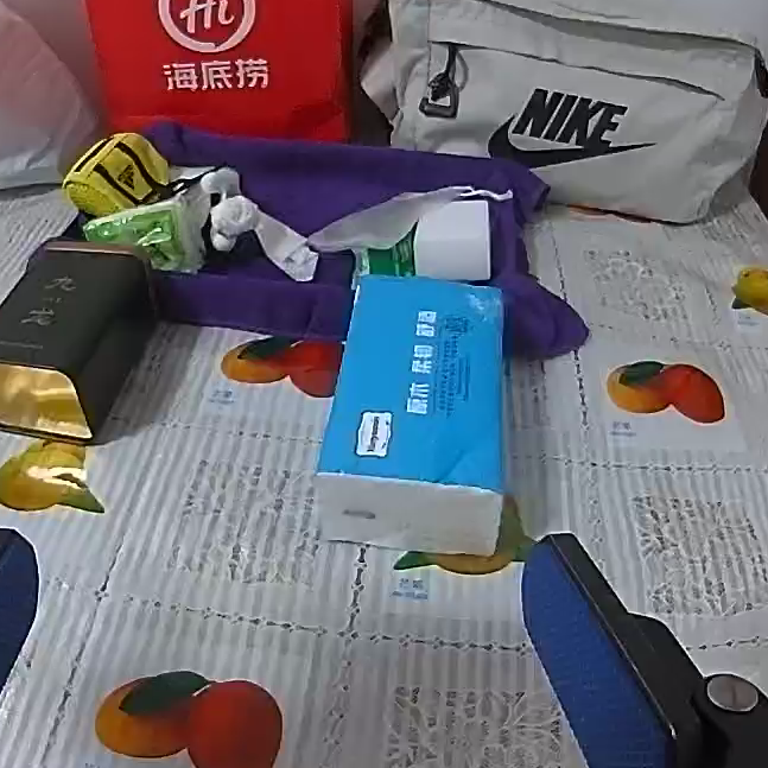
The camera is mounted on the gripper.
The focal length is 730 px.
<question>Looking at the picture, what's the actual width of the blue tissue pack (inches)? Roughly is fine.</question>
<answer>~3 inches</answer>
<question>The purple cloth at pixel 302,183 is how far from the camera (inches)? Roughly is fine.</question>
<answer>~25 inches</answer>
